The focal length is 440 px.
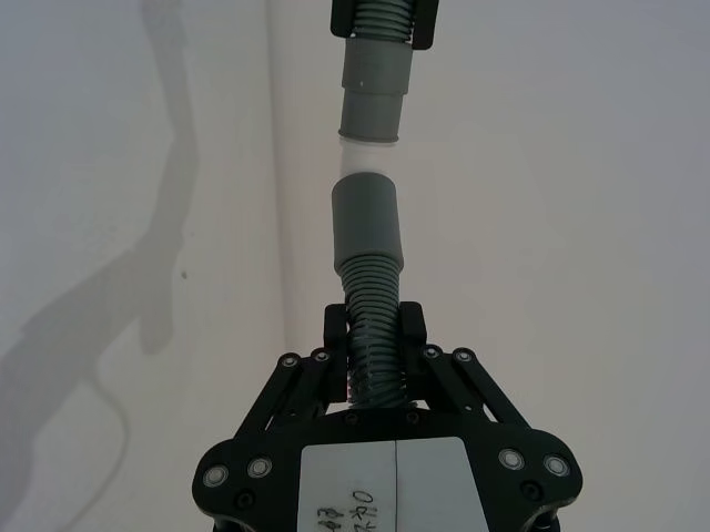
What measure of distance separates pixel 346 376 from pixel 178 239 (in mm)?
148

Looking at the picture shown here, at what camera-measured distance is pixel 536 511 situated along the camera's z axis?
0.304 feet

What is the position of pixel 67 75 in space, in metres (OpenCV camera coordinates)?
(-0.126, -0.083, 0.187)

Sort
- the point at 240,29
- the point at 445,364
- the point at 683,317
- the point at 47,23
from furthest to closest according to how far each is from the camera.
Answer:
the point at 683,317 → the point at 240,29 → the point at 47,23 → the point at 445,364

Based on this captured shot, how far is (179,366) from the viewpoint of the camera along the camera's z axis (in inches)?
9.69

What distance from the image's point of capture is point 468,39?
420 millimetres

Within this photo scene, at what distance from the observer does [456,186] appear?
432mm

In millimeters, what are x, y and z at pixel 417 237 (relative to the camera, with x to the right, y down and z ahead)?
(61, -29, 442)

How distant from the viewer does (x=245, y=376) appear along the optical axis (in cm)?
30.6

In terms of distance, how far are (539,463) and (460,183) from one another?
358 millimetres

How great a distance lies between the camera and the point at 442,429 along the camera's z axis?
0.362 feet

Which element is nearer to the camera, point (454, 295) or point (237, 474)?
point (237, 474)

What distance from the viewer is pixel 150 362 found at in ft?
0.744

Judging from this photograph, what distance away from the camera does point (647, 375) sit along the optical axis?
40.9 cm

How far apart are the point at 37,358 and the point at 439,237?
343 mm

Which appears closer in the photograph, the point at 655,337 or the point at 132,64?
the point at 132,64

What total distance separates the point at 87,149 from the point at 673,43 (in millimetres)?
479

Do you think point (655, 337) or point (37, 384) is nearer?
point (37, 384)

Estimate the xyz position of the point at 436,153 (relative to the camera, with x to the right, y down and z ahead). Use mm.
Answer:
(80, -113, 438)

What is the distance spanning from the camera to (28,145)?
0.561 feet

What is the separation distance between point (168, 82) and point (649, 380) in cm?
46.9

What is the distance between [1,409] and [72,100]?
13.0 cm

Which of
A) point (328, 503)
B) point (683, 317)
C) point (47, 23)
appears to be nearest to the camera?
point (328, 503)
